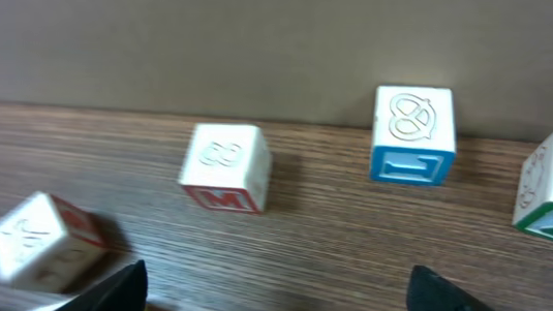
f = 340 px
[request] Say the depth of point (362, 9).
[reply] ~11.8 centimeters.
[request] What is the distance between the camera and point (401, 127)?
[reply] ~13.1 centimeters.
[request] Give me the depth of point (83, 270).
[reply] ~16.1 centimeters.
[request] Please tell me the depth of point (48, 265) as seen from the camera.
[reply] ~14.2 centimeters.
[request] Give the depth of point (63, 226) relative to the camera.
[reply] ~14.2 centimeters.
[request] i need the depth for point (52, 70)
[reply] ~19.6 centimeters.
